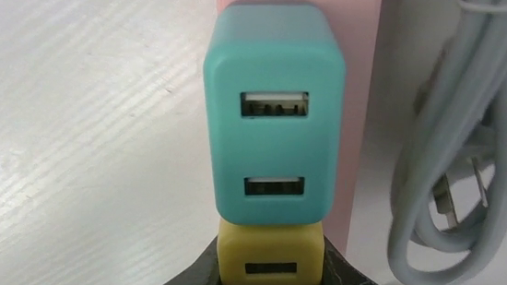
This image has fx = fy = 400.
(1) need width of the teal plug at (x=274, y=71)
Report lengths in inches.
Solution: Roughly 1.0 in.
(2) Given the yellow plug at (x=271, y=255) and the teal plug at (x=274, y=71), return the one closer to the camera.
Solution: The teal plug.
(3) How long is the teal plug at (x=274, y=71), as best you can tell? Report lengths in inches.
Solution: Roughly 2.0 in.
